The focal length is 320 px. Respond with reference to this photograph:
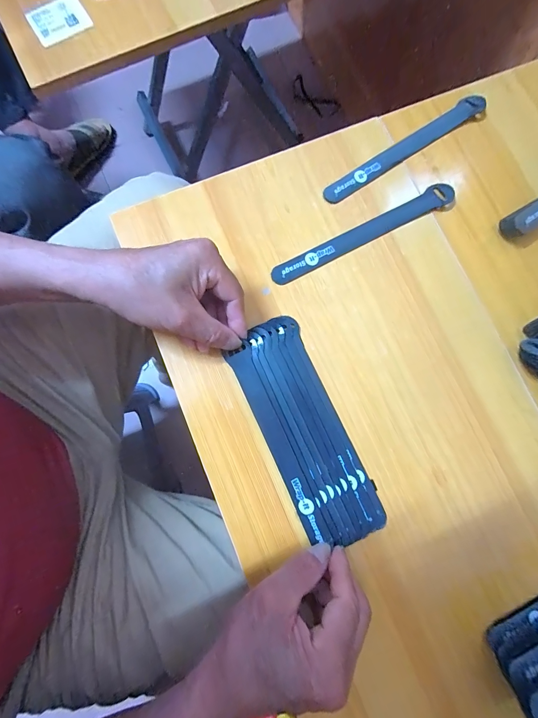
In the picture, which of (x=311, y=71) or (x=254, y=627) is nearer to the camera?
(x=254, y=627)

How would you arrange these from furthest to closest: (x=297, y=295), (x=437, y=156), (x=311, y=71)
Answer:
1. (x=311, y=71)
2. (x=437, y=156)
3. (x=297, y=295)

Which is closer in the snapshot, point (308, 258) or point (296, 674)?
point (296, 674)

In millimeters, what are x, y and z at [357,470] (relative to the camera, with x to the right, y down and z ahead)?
(78, 97, 279)

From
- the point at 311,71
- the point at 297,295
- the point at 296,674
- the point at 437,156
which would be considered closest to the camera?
the point at 296,674

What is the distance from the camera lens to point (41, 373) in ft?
1.19

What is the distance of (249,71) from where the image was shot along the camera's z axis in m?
0.83

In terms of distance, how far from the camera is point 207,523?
1.177ft

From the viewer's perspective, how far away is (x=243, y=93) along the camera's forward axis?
87.4 centimetres

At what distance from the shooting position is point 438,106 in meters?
0.34

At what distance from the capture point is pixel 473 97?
33.7 cm

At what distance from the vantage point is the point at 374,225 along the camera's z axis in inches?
12.63

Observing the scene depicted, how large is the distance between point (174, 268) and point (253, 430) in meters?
0.15

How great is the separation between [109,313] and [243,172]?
0.21 metres

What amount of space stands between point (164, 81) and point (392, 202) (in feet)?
2.71

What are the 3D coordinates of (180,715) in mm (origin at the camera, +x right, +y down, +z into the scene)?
(-58, 234, 210)

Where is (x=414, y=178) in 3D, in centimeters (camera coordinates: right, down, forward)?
(15.1, -18.7, 33.2)

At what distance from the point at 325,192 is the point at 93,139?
0.88 meters

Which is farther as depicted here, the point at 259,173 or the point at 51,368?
the point at 51,368

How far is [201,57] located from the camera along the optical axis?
781mm

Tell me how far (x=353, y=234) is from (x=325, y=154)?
9.1cm

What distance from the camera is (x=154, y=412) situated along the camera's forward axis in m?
0.78

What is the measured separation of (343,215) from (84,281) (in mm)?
244
